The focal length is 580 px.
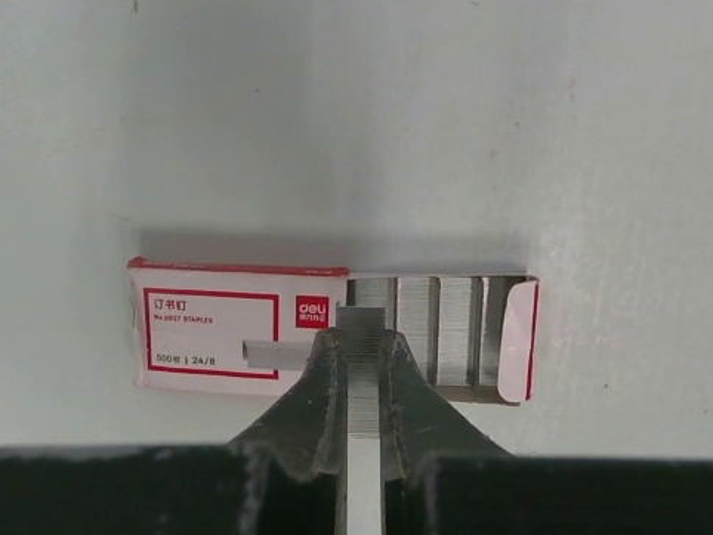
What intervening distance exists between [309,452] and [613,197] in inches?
5.12

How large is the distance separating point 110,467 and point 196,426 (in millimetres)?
168

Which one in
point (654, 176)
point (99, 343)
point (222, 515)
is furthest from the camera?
point (99, 343)

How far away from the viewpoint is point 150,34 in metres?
0.173

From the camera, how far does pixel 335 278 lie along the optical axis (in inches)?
6.64

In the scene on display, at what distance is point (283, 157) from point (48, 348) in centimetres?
10.2

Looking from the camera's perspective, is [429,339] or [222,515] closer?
[222,515]

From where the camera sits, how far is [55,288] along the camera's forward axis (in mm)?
190

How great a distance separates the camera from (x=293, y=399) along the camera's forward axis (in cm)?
9.8

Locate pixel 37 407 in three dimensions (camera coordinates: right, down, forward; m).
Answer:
(-0.109, 0.048, 0.198)

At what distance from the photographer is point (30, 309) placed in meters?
0.192

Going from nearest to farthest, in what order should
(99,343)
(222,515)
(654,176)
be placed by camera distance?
(222,515) < (654,176) < (99,343)

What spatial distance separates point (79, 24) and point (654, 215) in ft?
0.587

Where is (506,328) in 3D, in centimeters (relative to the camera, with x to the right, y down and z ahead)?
(4.4, 1.8, 16.9)

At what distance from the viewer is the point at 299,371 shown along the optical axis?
6.83 inches

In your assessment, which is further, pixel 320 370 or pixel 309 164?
pixel 309 164

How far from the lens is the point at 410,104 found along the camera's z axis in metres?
0.168

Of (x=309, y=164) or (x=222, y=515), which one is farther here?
(x=309, y=164)

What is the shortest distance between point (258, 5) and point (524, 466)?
0.165m

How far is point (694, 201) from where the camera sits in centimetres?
16.4

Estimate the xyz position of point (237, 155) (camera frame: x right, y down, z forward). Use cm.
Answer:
(-3.6, -3.4, 17.6)

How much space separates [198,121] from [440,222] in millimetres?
78

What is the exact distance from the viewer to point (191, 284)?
0.568 ft
